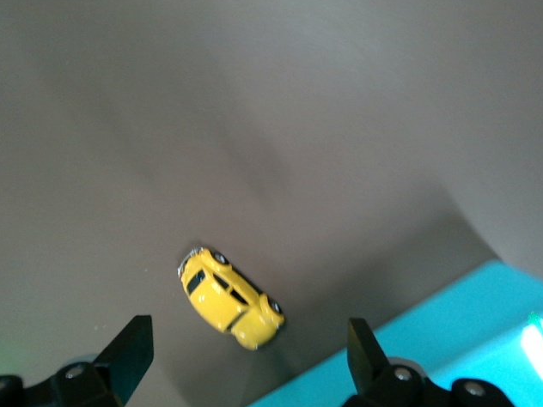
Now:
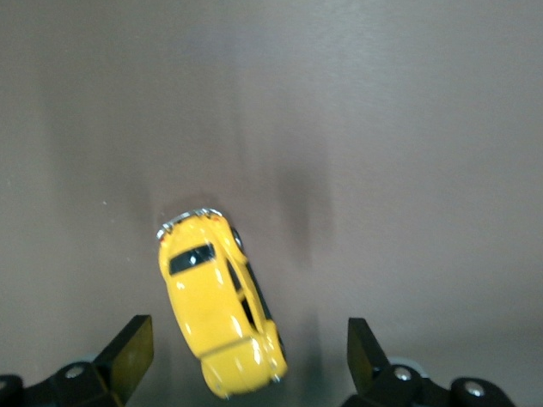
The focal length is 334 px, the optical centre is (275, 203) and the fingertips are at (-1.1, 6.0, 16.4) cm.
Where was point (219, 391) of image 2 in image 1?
[250, 347]
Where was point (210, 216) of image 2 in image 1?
[198, 253]
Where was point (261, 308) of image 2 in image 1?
[252, 289]
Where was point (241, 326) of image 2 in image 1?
[238, 305]
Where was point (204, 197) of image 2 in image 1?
[193, 242]
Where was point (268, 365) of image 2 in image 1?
[269, 321]
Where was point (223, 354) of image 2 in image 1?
[238, 324]
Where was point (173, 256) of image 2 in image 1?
[188, 283]
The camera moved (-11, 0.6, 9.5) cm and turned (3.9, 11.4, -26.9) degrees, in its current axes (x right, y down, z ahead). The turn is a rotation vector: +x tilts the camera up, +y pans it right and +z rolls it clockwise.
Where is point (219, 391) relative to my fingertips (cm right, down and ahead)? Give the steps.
In image 1: (250, 347)
Lens distortion: small
Corrected for the turn = (250, 347) rotated by (-3.9, -11.4, 26.9) degrees = (107, 337)
Shift in x = 107 − 219 = -112 px
Pixels from centre = 107 − 275 = -168 px
Depth = (focal length × move right − pixels from centre × move ahead) ÷ shift = (334 × (-11) − (-168) × 9.5) ÷ (-112) = (-3674 − (-1596)) ÷ (-112) = -2078 ÷ (-112) = 18.6 cm
Right of the camera = (x − centre x) × depth ÷ focal length = (219 − 275) × 18.6 ÷ 334 = -3.1 cm
Down from the camera = (y − centre y) × depth ÷ focal length = (391 − 203) × 18.6 ÷ 334 = 10.5 cm
From the fingertips = (right, down, depth) − fingertips = (-3.1, 10.5, 18.6) − (-1.1, 6.0, 16.4) = (-2.0, 4.5, 2.2) cm
Between the fingers? no
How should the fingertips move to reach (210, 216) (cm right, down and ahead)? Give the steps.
In image 1: (198, 253)
Lens distortion: small
Corrected for the turn = (198, 253) rotated by (-3.9, -11.4, 26.9) degrees = (103, 220)
Shift in x = 103 − 210 = -107 px
Pixels from centre = 103 − 275 = -172 px
Depth = (focal length × move right − pixels from centre × move ahead) ÷ shift = (334 × (-11) − (-172) × 9.5) ÷ (-107) = (-3674 − (-1634)) ÷ (-107) = -2040 ÷ (-107) = 19.1 cm
Right of the camera = (x − centre x) × depth ÷ focal length = (210 − 275) × 19.1 ÷ 334 = -3.7 cm
Down from the camera = (y − centre y) × depth ÷ focal length = (216 − 203) × 19.1 ÷ 334 = 0.7 cm
From the fingertips = (right, down, depth) − fingertips = (-3.7, 0.7, 19.1) − (-1.1, 6.0, 16.4) = (-2.6, -5.3, 2.7) cm
Between the fingers? no
